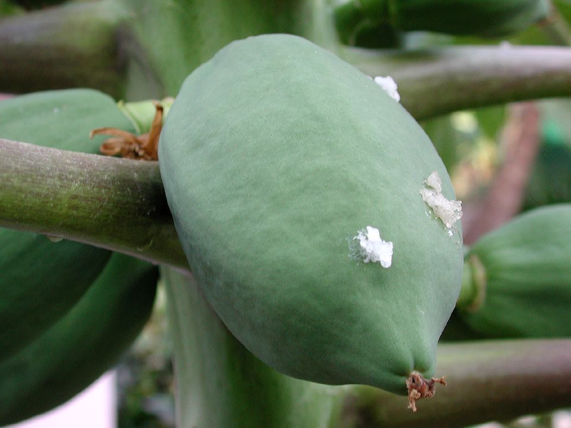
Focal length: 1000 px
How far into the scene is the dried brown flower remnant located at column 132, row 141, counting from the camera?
Roughly 43.1 centimetres from the viewpoint.
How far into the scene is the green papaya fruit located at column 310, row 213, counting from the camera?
Roughly 33.4 centimetres from the viewpoint.
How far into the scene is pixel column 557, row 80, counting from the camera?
Roughly 53.9 centimetres from the viewpoint.
